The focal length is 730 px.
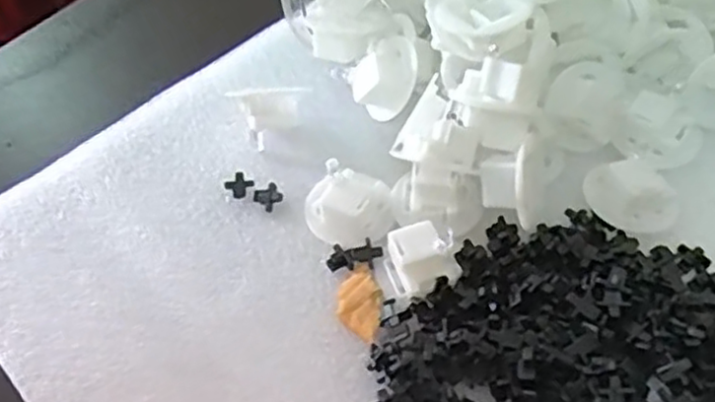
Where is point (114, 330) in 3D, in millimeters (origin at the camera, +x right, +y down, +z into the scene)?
(-81, 44, 245)

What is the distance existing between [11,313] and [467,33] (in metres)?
0.183

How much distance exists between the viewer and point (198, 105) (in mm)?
303

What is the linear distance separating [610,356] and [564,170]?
0.077 m

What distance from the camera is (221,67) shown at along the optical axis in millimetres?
315

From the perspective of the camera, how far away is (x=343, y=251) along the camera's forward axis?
0.254 metres

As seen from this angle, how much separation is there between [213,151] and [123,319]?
7.7cm

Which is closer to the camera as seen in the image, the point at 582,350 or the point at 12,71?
the point at 582,350

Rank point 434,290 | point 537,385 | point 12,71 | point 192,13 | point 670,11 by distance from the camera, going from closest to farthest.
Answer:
point 537,385 → point 434,290 → point 670,11 → point 12,71 → point 192,13

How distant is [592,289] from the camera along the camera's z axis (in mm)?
231

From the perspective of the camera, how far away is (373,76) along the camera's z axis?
10.79 inches

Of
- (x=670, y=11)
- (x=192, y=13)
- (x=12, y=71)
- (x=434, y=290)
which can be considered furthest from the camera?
(x=192, y=13)

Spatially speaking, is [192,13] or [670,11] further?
[192,13]

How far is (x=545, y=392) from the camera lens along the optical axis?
8.41 inches

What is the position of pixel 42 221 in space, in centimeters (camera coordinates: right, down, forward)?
(-11.8, 0.8, 27.4)

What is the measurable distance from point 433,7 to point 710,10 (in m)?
0.104

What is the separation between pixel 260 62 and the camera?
1.047 ft

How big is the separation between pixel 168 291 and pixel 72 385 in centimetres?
4.3

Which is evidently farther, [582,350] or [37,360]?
[37,360]

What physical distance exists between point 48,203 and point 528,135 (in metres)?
0.179

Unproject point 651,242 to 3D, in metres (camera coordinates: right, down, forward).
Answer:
(0.100, 0.014, 0.250)

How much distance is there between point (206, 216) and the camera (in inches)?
10.64

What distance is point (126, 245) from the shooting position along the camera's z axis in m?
0.265
